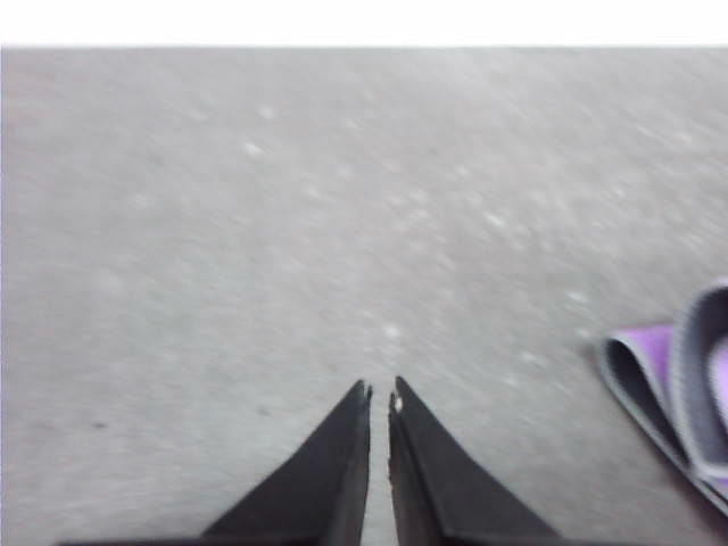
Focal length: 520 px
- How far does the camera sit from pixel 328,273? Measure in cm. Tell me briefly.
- 33.6 cm from the camera.
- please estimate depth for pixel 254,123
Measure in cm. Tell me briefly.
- Estimated at 49.3 cm.
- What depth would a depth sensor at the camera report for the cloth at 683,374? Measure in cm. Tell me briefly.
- I'd say 24.8 cm.
